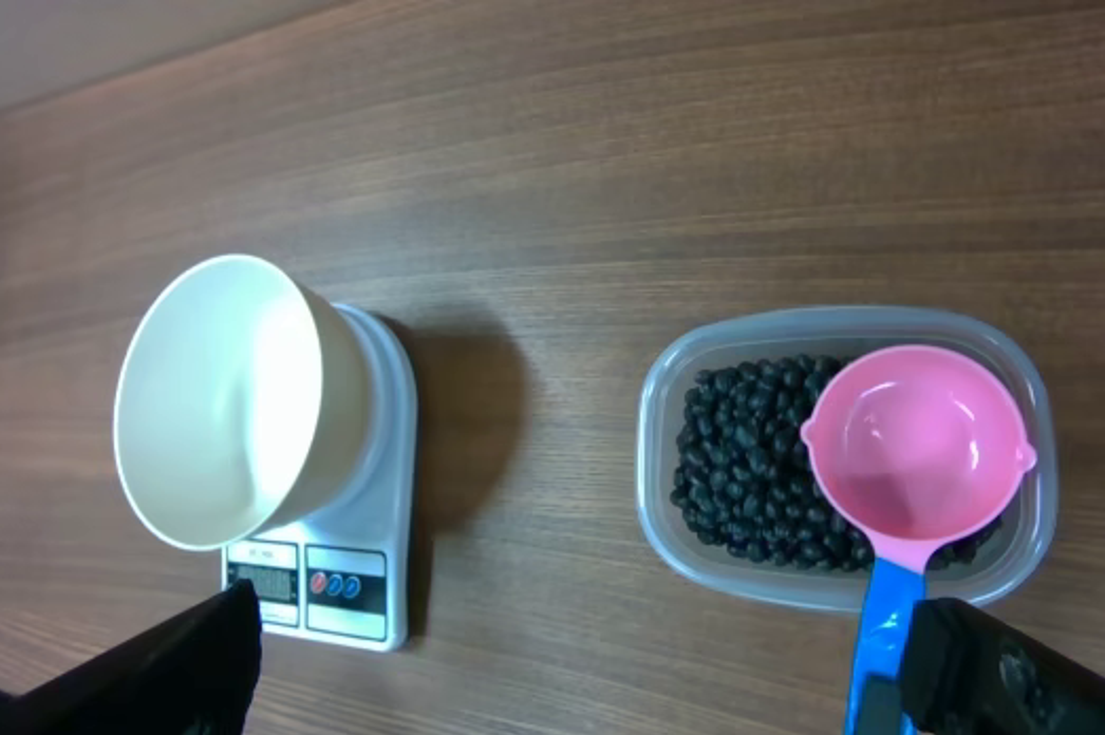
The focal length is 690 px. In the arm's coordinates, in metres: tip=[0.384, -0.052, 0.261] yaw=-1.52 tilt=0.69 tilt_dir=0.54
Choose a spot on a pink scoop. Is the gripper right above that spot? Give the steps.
Pink scoop: pixel (918, 442)
Spot straight below the gripper: (779, 539)
Offset right in the picture ≈ 0.056 m
Offset up in the picture ≈ 0.039 m
Picture right, in the arm's axes = (cos(yaw), sin(yaw)) = (cos(-1.52), sin(-1.52)) = (0.051, -0.999)
Picture up, in the arm's axes = (-sin(yaw), cos(yaw)) = (0.999, 0.051)
Move = offset right × picture right + offset up × picture up = 0.056 × (0.051, -0.999) + 0.039 × (0.999, 0.051) = (0.042, -0.054) m
Goal = tip + move = (0.384, -0.052) + (0.042, -0.054) = (0.426, -0.106) m
Distance to move = √(0.042² + (-0.054)²) = 0.068 m
Lined up (within 0.02 m)? 0.068 ≥ 0.02, so no
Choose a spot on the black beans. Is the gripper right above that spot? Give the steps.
Black beans: pixel (738, 476)
Spot straight below the gripper: (779, 539)
Offset right in the picture ≈ -0.017 m
Offset up in the picture ≈ 0.027 m
Picture right, in the arm's axes = (cos(yaw), sin(yaw)) = (cos(-1.52), sin(-1.52)) = (0.051, -0.999)
Picture up, in the arm's axes = (-sin(yaw), cos(yaw)) = (0.999, 0.051)
Move = offset right × picture right + offset up × picture up = -0.017 × (0.051, -0.999) + 0.027 × (0.999, 0.051) = (0.026, 0.018) m
Goal = tip + move = (0.384, -0.052) + (0.026, 0.018) = (0.410, -0.034) m
Distance to move = √(0.026² + 0.018²) = 0.032 m
Lined up (within 0.02 m)? 0.032 ≥ 0.02, so no
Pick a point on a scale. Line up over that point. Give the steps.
Scale: pixel (358, 581)
Spot straight below the gripper: (779, 539)
Offset right in the picture ≈ -0.260 m
Offset up in the picture ≈ -0.037 m
Picture right, in the arm's axes = (cos(yaw), sin(yaw)) = (cos(-1.52), sin(-1.52)) = (0.051, -0.999)
Picture up, in the arm's axes = (-sin(yaw), cos(yaw)) = (0.999, 0.051)
Move = offset right × picture right + offset up × picture up = -0.260 × (0.051, -0.999) + (-0.037) × (0.999, 0.051) = (-0.050, 0.258) m
Goal = tip + move = (0.384, -0.052) + (-0.050, 0.258) = (0.334, 0.206) m
Distance to move = √((-0.050)² + 0.258²) = 0.263 m
Already lined up (within 0.02 m)? 0.263 ≥ 0.02, so no
